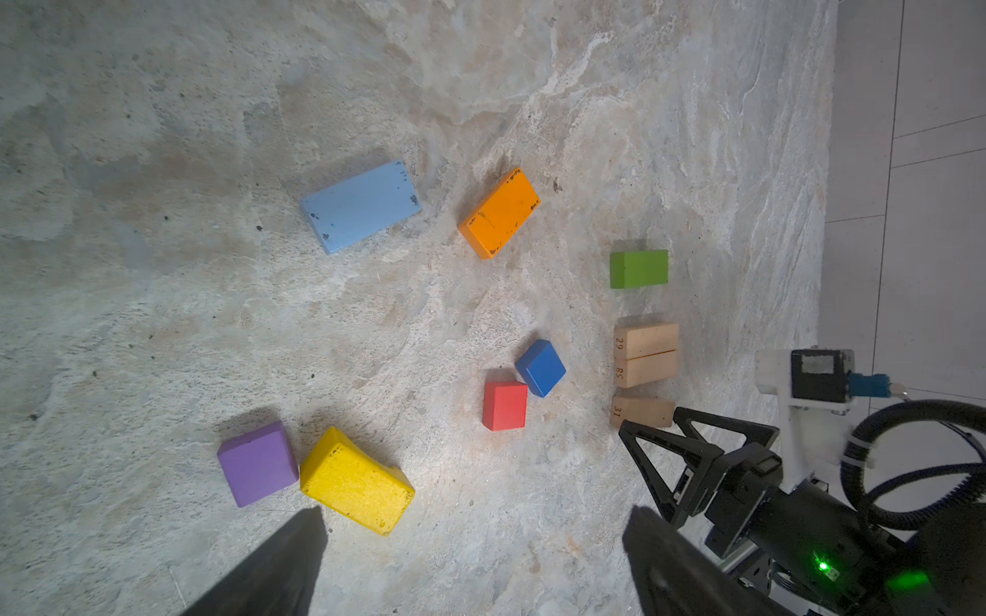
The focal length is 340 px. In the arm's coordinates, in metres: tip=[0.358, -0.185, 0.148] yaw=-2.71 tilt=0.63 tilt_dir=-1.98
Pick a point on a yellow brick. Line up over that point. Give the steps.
Yellow brick: pixel (367, 491)
Where the gripper would land: (364, 403)
Error right in the picture ≈ -0.004 m
Error up in the picture ≈ -0.040 m
Picture right, in the arm's axes = (cos(yaw), sin(yaw)) = (cos(-2.71), sin(-2.71)) = (-0.908, -0.418)
Picture up, in the arm's axes = (-sin(yaw), cos(yaw)) = (0.418, -0.908)
Move = error right * picture right + error up * picture up = -0.004 * (-0.908, -0.418) + (-0.040) * (0.418, -0.908) = (-0.013, 0.038) m
Target = tip + move = (0.358, -0.185) + (-0.013, 0.038) = (0.345, -0.147) m
Distance to move = sqrt((-0.013)^2 + 0.038^2) = 0.040 m
Lined up already (within 0.02 m)? 0.040 >= 0.02, so no
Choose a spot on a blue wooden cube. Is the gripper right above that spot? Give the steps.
Blue wooden cube: pixel (351, 210)
Where the gripper would land: (364, 403)
Error right in the picture ≈ -0.008 m
Error up in the picture ≈ 0.106 m
Picture right, in the arm's axes = (cos(yaw), sin(yaw)) = (cos(-2.71), sin(-2.71)) = (-0.908, -0.418)
Picture up, in the arm's axes = (-sin(yaw), cos(yaw)) = (0.418, -0.908)
Move = error right * picture right + error up * picture up = -0.008 * (-0.908, -0.418) + 0.106 * (0.418, -0.908) = (0.052, -0.093) m
Target = tip + move = (0.358, -0.185) + (0.052, -0.093) = (0.410, -0.278) m
Distance to move = sqrt(0.052^2 + (-0.093)^2) = 0.107 m
Lined up (within 0.02 m)? 0.107 >= 0.02, so no
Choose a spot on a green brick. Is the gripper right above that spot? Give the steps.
Green brick: pixel (634, 270)
Where the gripper would land: (364, 403)
Error right in the picture ≈ 0.229 m
Error up in the picture ≈ 0.084 m
Picture right, in the arm's axes = (cos(yaw), sin(yaw)) = (cos(-2.71), sin(-2.71)) = (-0.908, -0.418)
Picture up, in the arm's axes = (-sin(yaw), cos(yaw)) = (0.418, -0.908)
Move = error right * picture right + error up * picture up = 0.229 * (-0.908, -0.418) + 0.084 * (0.418, -0.908) = (-0.173, -0.172) m
Target = tip + move = (0.358, -0.185) + (-0.173, -0.172) = (0.185, -0.357) m
Distance to move = sqrt((-0.173)^2 + (-0.172)^2) = 0.244 m
Lined up (within 0.02 m)? 0.244 >= 0.02, so no
